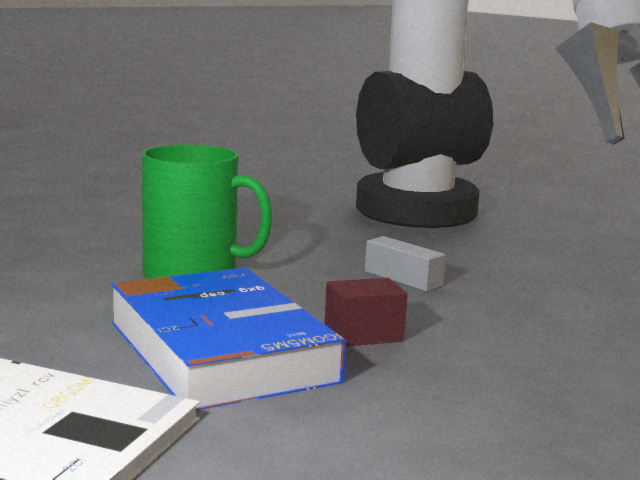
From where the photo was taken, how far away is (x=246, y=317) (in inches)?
27.79

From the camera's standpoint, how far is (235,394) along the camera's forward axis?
0.646 meters

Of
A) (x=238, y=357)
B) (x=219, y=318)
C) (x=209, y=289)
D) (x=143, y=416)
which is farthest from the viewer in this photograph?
(x=209, y=289)

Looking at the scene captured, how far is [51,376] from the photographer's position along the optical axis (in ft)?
2.112

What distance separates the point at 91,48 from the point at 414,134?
1948 mm

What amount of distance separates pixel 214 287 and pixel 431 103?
0.409m

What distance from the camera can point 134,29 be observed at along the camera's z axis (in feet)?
11.495

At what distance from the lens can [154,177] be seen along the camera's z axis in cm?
84.5

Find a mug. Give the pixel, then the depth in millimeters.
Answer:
(195, 210), 845 millimeters

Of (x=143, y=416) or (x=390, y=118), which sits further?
(x=390, y=118)

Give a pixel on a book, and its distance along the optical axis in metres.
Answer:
(226, 337), 0.668 metres

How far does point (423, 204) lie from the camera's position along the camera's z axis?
1077 millimetres

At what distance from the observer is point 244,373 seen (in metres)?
0.645

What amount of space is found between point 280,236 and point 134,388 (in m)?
0.418

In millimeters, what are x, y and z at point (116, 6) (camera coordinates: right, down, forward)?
(-990, -1136, 4720)

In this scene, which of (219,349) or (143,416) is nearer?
(143,416)

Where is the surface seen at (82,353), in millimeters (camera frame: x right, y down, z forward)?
(-174, 83, 713)

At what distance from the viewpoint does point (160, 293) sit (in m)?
0.747

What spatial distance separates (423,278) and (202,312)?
0.245 meters
